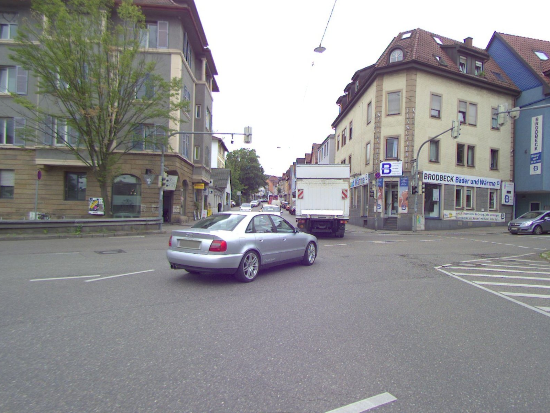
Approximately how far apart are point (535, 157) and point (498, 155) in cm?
251

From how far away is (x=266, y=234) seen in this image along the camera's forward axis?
23.7 ft

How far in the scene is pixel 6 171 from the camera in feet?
74.1

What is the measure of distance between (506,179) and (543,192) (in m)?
3.93

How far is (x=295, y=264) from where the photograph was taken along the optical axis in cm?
841

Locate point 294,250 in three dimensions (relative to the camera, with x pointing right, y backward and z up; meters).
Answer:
(0.48, -8.25, -1.03)

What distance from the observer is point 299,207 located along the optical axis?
15.7 meters

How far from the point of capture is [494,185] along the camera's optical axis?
27.7m

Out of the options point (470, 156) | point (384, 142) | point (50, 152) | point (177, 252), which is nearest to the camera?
point (177, 252)

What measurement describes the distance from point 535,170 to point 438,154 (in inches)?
341

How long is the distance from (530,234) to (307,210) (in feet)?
41.4

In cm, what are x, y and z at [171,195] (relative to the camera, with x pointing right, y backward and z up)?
(-722, -2383, 73)

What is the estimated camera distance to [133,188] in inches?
1092

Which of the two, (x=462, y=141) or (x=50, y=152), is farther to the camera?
(x=462, y=141)

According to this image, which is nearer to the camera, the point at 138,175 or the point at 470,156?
the point at 138,175

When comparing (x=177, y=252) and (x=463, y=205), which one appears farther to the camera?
(x=463, y=205)

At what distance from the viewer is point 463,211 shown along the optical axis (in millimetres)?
26240

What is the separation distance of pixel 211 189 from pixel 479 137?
88.8 feet

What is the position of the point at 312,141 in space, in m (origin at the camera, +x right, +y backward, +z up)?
(6.56, -58.92, 10.83)

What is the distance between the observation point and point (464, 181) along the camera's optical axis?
26.2 m

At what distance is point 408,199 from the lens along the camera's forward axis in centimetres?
2407

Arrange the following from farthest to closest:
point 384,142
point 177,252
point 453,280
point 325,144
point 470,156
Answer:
point 325,144, point 470,156, point 384,142, point 453,280, point 177,252

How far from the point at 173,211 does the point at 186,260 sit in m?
18.9
